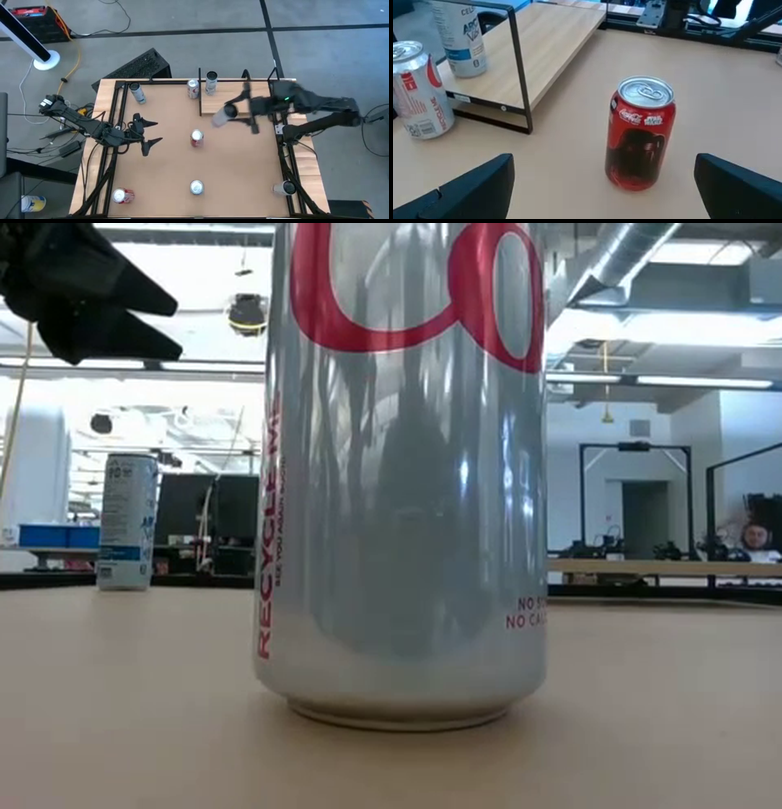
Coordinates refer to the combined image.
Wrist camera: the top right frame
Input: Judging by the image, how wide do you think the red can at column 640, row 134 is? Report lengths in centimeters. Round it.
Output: About 6 cm
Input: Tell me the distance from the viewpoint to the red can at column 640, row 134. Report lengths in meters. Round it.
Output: About 0.28 m
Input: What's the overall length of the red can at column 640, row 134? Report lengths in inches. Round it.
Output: About 5 in
